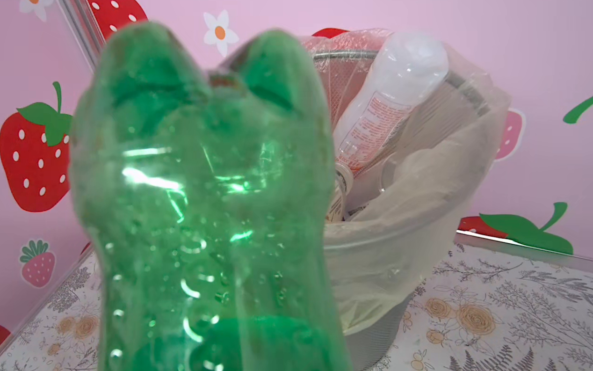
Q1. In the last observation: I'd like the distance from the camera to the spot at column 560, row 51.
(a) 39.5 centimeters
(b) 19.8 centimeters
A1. a

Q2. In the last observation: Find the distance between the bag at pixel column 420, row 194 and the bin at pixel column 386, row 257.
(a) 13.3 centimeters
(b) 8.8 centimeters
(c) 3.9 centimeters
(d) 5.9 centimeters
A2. c

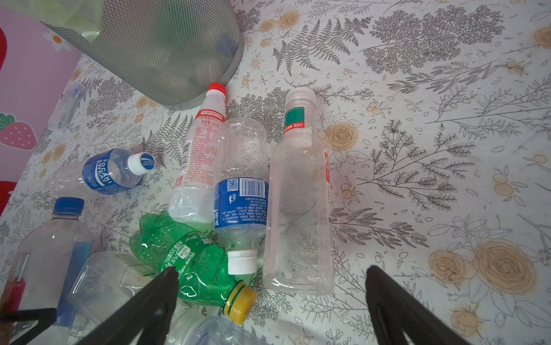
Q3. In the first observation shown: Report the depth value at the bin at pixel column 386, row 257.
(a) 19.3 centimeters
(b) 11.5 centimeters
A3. a

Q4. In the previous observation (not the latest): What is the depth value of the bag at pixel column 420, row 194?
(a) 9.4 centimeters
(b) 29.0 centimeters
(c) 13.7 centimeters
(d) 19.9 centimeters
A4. d

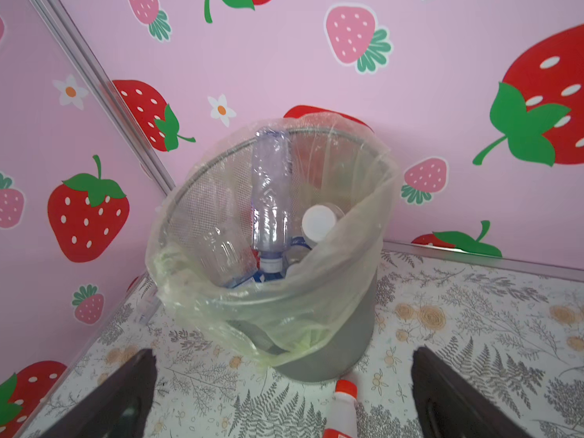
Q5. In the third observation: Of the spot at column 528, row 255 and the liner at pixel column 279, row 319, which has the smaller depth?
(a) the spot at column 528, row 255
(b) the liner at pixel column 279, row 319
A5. b

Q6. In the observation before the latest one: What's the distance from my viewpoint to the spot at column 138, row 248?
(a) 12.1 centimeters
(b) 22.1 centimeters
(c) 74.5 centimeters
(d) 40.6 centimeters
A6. b

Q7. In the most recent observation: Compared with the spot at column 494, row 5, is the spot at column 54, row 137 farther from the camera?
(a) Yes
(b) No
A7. a

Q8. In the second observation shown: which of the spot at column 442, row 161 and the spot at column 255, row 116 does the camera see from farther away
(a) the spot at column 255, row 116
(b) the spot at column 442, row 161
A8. a

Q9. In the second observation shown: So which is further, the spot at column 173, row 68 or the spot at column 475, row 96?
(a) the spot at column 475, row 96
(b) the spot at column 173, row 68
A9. b

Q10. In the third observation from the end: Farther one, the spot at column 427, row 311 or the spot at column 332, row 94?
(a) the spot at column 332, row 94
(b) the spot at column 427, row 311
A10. b

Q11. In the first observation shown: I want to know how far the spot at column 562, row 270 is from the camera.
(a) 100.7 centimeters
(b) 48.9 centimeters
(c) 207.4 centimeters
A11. b

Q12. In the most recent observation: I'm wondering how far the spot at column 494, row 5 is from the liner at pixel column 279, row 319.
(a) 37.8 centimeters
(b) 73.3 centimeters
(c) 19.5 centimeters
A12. a

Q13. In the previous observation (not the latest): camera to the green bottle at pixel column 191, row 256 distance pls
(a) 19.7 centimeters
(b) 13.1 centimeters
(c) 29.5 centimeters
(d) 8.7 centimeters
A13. a

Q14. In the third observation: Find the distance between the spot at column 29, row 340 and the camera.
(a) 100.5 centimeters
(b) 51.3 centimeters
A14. b

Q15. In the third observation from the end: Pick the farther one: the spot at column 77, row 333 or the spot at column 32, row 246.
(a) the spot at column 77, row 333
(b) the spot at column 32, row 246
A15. b

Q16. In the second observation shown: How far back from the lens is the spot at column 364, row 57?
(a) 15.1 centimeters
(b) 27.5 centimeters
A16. b

